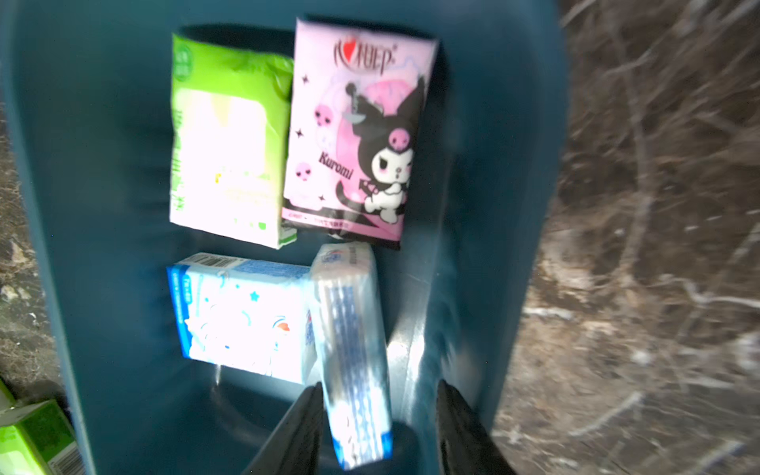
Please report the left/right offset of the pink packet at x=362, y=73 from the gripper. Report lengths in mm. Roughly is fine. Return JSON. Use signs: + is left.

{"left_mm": 6}

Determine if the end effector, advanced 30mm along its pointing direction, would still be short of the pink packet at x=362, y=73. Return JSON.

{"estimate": true}

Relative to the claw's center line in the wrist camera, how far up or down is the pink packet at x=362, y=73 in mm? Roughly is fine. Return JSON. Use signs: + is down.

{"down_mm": -96}

